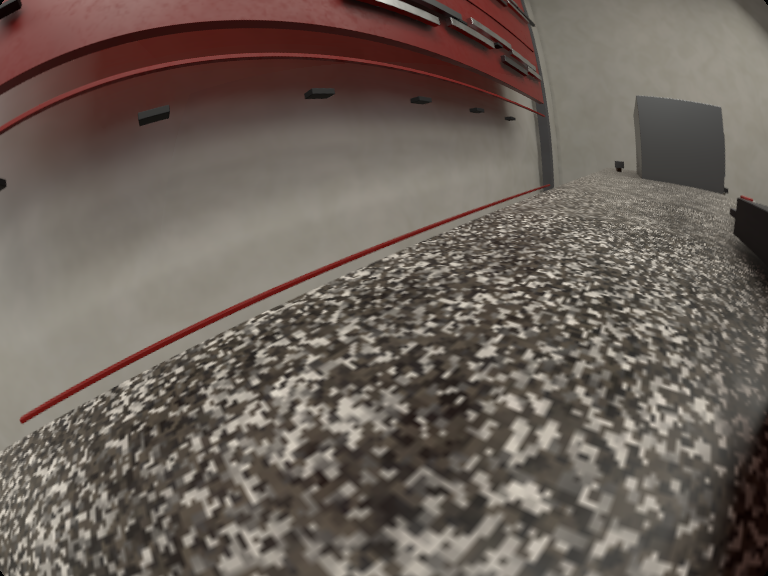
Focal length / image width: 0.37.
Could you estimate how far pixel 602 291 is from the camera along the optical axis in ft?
0.471

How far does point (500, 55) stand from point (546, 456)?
2.312 m

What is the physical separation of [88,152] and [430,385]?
1272 mm

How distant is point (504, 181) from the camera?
8.416 feet

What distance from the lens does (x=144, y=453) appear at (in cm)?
7.7

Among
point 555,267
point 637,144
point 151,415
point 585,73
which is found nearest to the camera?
point 151,415

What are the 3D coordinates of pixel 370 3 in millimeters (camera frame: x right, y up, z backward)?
(-52, 1096, -719)

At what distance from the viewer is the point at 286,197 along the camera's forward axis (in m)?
1.175

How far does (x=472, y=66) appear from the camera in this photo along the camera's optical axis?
4.075 ft

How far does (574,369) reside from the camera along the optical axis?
0.096m

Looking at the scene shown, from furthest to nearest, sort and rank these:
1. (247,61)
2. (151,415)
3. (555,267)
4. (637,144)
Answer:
1. (637,144)
2. (247,61)
3. (555,267)
4. (151,415)

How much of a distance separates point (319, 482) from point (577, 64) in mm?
5588

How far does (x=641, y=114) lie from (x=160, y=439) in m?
1.805

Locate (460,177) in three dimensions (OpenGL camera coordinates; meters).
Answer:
(0.583, 0.842, -2.028)

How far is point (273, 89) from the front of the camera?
3.237 ft

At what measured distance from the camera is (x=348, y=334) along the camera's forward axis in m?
0.150

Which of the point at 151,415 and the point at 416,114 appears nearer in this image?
the point at 151,415

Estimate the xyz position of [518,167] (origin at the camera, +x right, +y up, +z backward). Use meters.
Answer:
(1.500, 1.344, -2.771)

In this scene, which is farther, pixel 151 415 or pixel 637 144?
pixel 637 144

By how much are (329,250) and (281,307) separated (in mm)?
1230

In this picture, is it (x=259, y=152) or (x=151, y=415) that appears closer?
(x=151, y=415)

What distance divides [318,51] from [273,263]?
1083 millimetres

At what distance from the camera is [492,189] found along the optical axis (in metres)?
2.412
